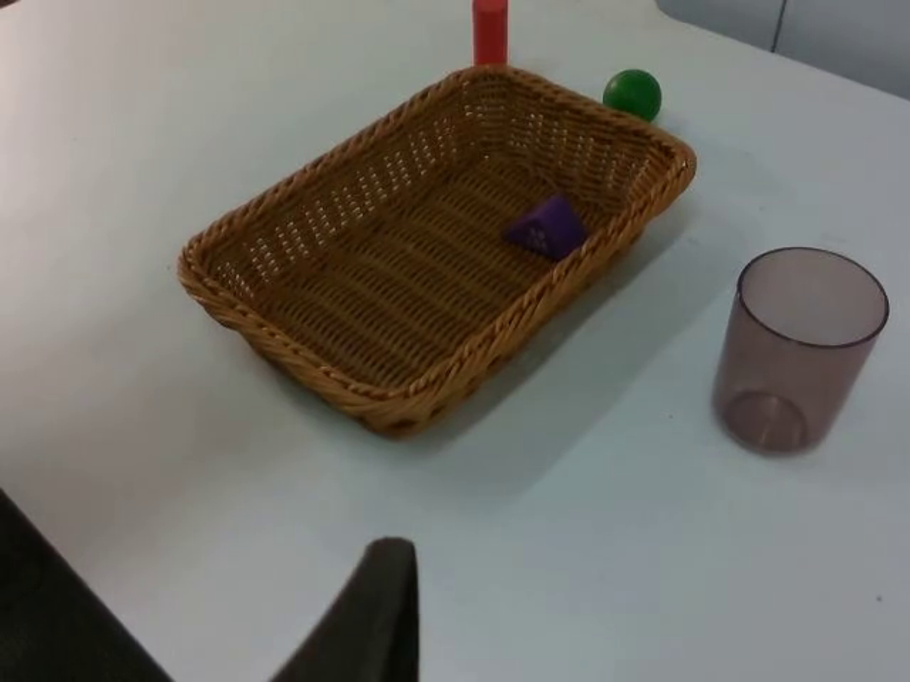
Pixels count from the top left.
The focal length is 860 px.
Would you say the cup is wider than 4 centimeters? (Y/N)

Y

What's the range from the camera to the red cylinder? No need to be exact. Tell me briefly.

Estimated at 72 centimeters.

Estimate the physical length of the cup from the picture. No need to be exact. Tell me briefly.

Around 11 centimeters long.

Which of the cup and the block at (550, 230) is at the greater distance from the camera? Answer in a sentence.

The block is the more distant one.

